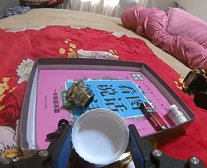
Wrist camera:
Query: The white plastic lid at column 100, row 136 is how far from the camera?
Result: 11.2 cm from the camera.
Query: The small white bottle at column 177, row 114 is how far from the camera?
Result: 22.3 cm from the camera.
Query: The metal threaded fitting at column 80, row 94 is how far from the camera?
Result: 19.9 cm from the camera.
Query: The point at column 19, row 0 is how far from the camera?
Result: 120.9 cm from the camera.
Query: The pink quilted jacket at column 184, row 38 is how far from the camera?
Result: 71.2 cm from the camera.
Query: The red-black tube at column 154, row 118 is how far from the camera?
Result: 22.0 cm from the camera.
